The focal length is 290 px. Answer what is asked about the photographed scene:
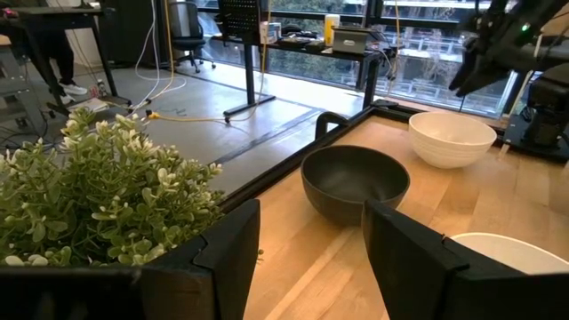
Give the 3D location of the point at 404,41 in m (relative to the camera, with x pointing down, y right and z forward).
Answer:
(-1.335, 1.294, 3.140)

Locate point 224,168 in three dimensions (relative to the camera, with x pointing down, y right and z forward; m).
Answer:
(0.043, -0.474, 2.181)

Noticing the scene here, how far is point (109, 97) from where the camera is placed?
9.945ft

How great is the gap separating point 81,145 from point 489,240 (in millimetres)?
379

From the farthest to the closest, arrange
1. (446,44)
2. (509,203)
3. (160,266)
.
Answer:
1. (446,44)
2. (509,203)
3. (160,266)

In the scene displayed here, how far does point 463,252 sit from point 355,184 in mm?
407

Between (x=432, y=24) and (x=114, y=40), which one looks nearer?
(x=432, y=24)

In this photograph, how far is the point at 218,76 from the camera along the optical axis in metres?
4.271

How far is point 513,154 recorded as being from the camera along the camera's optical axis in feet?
2.049

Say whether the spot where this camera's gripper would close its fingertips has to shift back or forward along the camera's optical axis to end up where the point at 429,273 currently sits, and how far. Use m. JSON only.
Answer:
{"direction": "back", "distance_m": 0.046}

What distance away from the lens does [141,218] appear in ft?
0.561

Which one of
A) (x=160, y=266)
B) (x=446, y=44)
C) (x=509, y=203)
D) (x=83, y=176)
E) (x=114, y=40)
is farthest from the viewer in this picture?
(x=114, y=40)

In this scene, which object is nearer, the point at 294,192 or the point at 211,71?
the point at 294,192

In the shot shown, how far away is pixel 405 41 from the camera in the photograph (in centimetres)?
313.6

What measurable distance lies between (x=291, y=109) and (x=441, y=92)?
165.3 cm

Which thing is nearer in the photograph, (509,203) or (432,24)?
(509,203)

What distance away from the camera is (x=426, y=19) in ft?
9.781

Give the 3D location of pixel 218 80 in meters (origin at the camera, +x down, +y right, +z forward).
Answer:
(-1.180, -0.986, 4.117)

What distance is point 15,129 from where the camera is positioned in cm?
251.0

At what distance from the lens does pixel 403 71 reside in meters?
3.235

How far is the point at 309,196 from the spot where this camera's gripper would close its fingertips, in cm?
29.7

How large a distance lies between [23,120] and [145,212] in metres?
3.239

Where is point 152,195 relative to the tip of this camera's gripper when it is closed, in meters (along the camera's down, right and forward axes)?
(0.001, -0.092, 0.065)

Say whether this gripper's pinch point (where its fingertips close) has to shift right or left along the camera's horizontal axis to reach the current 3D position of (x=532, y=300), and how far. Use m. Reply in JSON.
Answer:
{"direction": "right", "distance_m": 0.024}

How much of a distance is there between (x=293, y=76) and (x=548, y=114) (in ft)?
12.659

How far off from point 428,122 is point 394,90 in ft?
9.744

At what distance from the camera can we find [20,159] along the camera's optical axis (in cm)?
15.7
